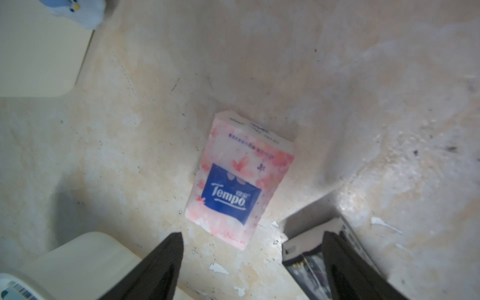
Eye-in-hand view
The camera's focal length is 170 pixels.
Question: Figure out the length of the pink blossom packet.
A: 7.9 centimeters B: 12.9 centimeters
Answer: A

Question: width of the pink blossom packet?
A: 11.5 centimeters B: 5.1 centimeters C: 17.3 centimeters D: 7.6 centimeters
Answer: B

